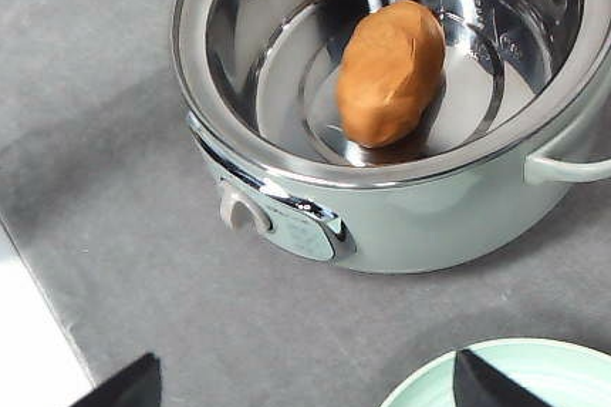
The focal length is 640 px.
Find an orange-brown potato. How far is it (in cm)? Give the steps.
Position in the image: (388, 81)
Edges: (375, 147), (405, 1)
Size in pixels = √((405 − 375)² + (147 − 1)²) = 149 px
Real size ≈ 8.8 cm
Distance = focal length × real size / size in pixels = 640 × 8.8 / 149 = 37.8 cm
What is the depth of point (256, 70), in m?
0.437
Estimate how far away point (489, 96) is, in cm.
41.3
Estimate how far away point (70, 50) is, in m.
0.566
